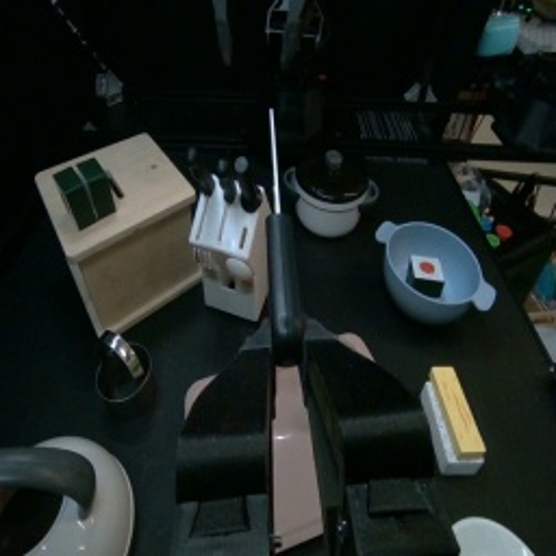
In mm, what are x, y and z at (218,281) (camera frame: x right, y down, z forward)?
(-73, 0, 412)

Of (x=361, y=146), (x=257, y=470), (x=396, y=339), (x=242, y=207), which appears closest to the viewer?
(x=257, y=470)

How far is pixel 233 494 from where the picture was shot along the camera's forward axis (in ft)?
0.229

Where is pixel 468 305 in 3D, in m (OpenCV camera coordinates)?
(0.223, 0.021, 0.399)

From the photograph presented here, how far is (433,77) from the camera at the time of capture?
29.30 inches

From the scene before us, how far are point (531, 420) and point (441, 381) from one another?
0.113 meters

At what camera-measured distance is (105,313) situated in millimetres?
402

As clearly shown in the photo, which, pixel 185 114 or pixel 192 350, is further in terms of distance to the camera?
pixel 185 114

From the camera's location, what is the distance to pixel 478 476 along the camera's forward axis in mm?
340

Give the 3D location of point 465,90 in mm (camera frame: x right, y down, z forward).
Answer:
(412, -316, 743)

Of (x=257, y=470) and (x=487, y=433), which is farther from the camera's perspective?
(x=487, y=433)

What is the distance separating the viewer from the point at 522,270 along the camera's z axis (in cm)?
91.6

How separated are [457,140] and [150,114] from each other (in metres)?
0.643

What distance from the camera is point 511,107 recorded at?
680 millimetres

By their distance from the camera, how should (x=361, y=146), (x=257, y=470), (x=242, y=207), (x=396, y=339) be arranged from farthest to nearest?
(x=361, y=146)
(x=396, y=339)
(x=242, y=207)
(x=257, y=470)

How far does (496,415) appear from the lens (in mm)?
377

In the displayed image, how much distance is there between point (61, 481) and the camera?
0.746ft

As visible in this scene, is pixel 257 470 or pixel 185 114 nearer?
pixel 257 470

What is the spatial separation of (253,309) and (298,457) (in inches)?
5.61

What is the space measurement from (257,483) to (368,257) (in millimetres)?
465

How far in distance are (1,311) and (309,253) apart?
1.358ft

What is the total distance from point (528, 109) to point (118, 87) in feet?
2.785

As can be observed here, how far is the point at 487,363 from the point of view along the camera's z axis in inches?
16.30
